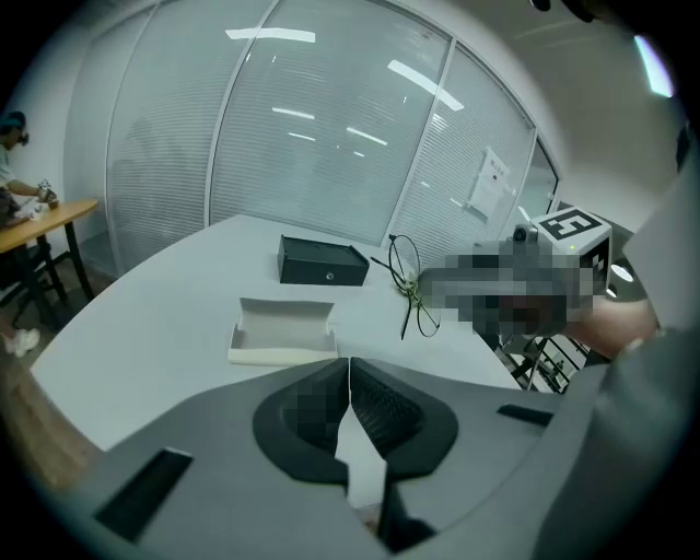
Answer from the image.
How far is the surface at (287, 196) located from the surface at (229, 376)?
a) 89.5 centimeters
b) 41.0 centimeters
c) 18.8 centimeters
a
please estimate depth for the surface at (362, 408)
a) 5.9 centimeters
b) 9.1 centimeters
b
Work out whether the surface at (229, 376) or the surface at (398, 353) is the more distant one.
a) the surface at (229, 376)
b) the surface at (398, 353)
b
